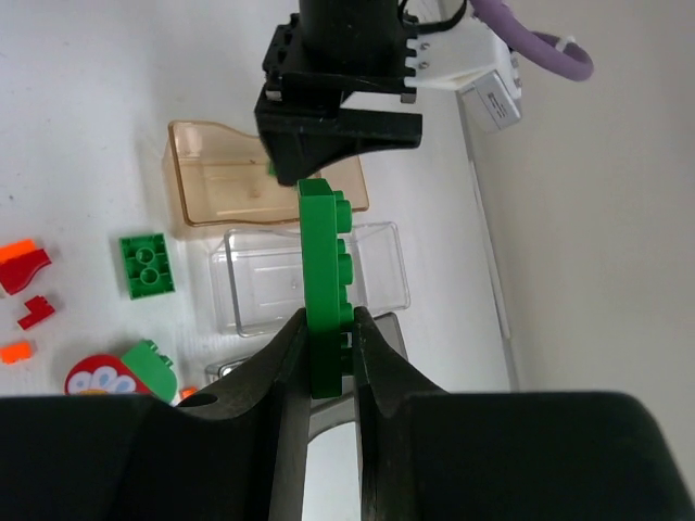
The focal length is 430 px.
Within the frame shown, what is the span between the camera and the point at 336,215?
11.9cm

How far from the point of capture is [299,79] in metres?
0.240

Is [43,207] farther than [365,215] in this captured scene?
No

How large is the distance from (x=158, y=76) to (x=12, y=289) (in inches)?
8.28

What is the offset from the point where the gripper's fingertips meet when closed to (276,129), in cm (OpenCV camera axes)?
(-3.9, -10.1, 11.2)

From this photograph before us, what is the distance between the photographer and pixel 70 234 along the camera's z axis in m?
0.319

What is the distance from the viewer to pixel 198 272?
36.2 centimetres

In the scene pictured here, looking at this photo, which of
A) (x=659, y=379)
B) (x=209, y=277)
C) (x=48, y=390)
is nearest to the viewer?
(x=48, y=390)

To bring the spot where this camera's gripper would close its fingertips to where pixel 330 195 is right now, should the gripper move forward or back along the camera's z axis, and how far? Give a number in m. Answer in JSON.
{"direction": "back", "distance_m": 0.034}

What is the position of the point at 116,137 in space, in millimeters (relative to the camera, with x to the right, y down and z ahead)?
(-191, -103, 348)

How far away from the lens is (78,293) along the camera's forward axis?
1.035 feet

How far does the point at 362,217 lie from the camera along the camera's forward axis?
1.509 feet

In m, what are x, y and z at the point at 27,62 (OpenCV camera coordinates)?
(-0.246, -0.154, 0.325)

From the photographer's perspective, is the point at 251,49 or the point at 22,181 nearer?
the point at 22,181

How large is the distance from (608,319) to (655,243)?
0.091 m

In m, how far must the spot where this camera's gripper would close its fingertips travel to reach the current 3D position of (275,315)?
0.251

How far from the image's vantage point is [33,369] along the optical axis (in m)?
0.294

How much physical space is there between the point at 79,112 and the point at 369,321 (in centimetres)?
33.4

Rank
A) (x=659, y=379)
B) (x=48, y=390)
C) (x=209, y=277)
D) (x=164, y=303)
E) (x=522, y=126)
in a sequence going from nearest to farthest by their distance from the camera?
(x=48, y=390) < (x=164, y=303) < (x=209, y=277) < (x=659, y=379) < (x=522, y=126)

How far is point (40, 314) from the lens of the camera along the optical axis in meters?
0.289

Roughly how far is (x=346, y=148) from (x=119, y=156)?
199 millimetres

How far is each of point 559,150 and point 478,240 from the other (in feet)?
0.455

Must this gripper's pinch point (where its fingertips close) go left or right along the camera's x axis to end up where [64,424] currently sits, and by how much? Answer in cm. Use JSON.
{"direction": "left", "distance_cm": 1.7}

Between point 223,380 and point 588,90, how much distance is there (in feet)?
1.629

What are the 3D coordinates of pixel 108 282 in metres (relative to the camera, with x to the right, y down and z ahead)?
(-0.185, 0.015, 0.327)

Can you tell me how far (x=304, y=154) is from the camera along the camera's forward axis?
29.0 centimetres

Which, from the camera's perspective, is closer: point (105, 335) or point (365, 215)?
point (105, 335)
